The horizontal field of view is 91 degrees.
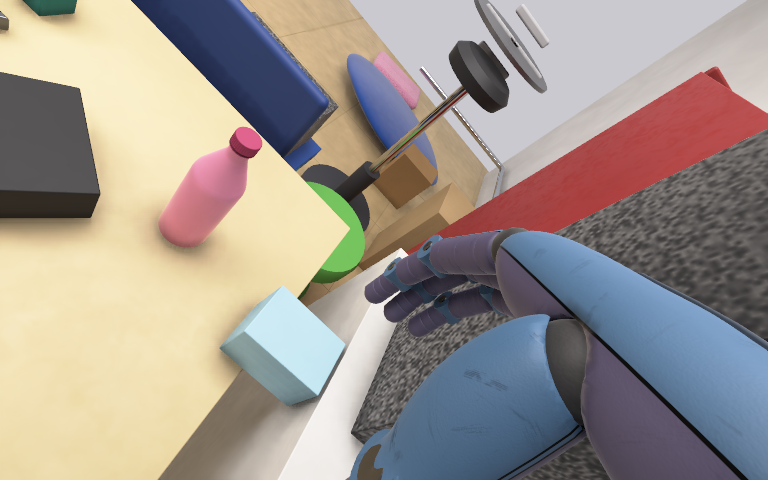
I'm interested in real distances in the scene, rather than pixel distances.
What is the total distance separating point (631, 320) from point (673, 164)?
904mm

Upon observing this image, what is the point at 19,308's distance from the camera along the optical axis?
0.396 metres

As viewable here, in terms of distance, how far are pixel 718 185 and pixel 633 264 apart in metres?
0.112

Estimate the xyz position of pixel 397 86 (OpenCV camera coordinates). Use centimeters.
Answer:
(11.1, -125.7, 307.7)

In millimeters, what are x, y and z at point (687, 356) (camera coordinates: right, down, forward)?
(50, 19, 62)

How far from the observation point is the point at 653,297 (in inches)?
2.99

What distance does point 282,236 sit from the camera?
2.216 ft

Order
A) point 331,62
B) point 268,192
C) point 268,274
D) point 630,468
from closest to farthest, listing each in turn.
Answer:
point 630,468, point 268,274, point 268,192, point 331,62

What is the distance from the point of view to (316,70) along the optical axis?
2488mm

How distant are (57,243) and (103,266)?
5.2cm

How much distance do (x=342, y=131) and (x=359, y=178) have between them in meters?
0.705

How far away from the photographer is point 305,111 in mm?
749

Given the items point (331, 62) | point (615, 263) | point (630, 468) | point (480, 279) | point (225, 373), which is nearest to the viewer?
point (630, 468)

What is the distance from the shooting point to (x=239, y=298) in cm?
56.7

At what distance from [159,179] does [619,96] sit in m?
3.192

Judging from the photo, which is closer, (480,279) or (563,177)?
(480,279)

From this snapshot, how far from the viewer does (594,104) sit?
3029 millimetres

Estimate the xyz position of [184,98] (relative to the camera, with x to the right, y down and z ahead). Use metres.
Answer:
(-0.354, -0.251, 0.667)

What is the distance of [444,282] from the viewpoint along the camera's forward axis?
20.7cm

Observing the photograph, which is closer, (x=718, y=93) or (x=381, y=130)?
(x=718, y=93)

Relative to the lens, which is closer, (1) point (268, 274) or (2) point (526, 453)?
(2) point (526, 453)

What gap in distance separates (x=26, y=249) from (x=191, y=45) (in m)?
0.520

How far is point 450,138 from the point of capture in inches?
139.88
